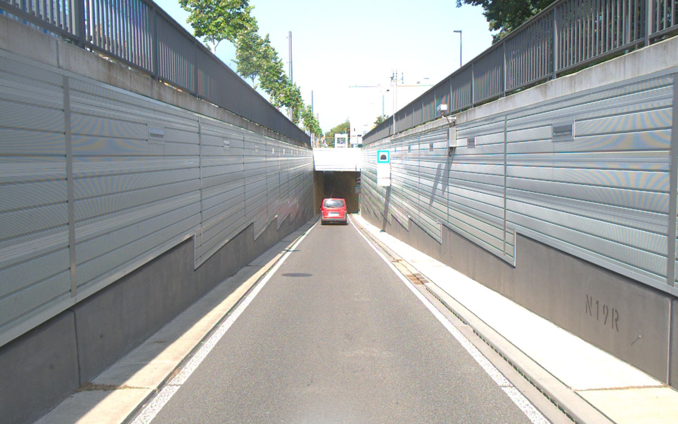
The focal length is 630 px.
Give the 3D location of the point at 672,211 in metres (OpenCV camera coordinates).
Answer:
(2.78, -0.01, 5.22)

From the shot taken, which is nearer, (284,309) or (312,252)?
(284,309)

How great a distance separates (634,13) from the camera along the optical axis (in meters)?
6.21

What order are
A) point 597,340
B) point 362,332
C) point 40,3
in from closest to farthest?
point 40,3 < point 597,340 < point 362,332

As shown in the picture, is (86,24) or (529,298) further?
(529,298)

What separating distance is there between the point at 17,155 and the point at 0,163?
19 cm

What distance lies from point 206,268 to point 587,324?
5.89 m

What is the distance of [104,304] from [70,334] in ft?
2.26

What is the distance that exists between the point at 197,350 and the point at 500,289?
5838 mm

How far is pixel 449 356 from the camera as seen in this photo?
6.48 metres

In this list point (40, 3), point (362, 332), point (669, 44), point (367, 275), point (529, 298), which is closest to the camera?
point (40, 3)

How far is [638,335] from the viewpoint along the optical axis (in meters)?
5.80

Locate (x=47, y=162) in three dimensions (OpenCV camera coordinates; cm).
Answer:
(-210, -34, 455)

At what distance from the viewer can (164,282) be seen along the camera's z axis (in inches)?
302

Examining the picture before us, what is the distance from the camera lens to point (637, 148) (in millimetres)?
5778

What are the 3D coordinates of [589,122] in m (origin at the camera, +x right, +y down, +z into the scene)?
(2.74, -0.93, 6.85)

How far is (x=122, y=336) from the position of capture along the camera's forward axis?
6.02 m

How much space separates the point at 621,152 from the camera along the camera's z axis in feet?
20.0

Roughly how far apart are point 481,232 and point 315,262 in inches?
223

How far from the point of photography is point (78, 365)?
4955 mm

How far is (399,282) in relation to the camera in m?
12.6

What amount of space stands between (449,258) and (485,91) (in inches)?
175
